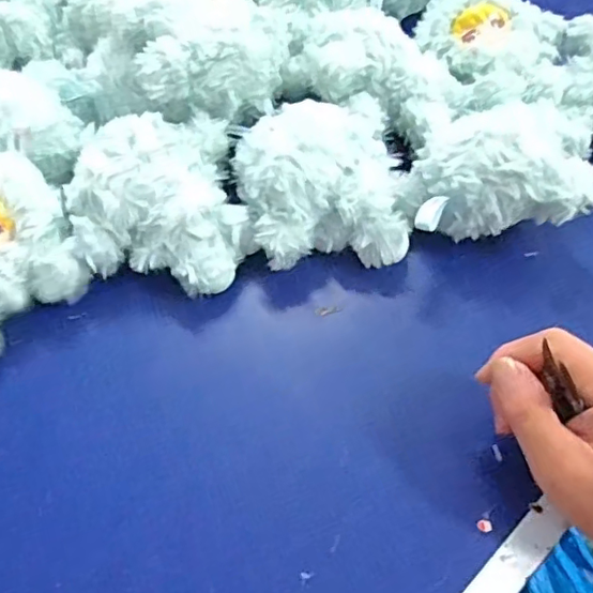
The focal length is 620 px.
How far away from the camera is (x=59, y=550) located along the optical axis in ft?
1.139

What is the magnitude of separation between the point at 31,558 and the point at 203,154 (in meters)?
0.263

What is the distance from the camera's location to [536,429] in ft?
0.965

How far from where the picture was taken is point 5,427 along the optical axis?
37.7cm

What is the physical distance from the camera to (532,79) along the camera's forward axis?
447 millimetres

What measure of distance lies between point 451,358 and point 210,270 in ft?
0.525

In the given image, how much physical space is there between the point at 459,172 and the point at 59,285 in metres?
0.260

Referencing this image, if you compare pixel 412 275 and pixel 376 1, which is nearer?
pixel 412 275

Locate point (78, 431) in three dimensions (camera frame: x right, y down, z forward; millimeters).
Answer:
(-134, 83, 382)

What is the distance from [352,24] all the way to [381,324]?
0.213 m

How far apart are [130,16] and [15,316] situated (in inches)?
8.45

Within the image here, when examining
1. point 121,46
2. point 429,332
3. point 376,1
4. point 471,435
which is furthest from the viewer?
point 376,1

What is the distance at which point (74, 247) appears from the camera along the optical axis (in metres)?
0.391

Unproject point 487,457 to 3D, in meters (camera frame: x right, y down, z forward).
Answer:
(0.108, 0.091, 0.350)

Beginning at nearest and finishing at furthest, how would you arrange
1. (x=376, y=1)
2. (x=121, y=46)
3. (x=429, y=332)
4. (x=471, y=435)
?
(x=471, y=435), (x=429, y=332), (x=121, y=46), (x=376, y=1)

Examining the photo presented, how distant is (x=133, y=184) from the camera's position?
1.270 ft

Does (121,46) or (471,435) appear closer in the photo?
(471,435)

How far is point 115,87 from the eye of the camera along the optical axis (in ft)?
1.440

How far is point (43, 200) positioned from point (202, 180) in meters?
0.100

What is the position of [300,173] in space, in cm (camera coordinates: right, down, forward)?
(0.2, -7.7, 38.9)

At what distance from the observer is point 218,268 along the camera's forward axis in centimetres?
39.5

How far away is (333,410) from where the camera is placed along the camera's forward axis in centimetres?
37.6
